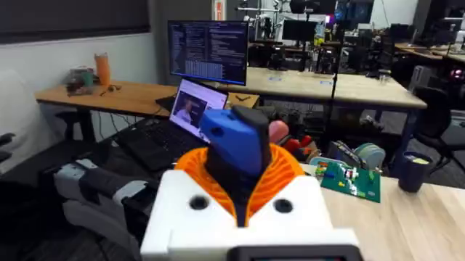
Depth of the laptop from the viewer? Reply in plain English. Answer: The laptop is at a depth of 1.015m.
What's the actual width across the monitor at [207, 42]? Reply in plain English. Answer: The width across the monitor at [207, 42] works out to 0.345m.
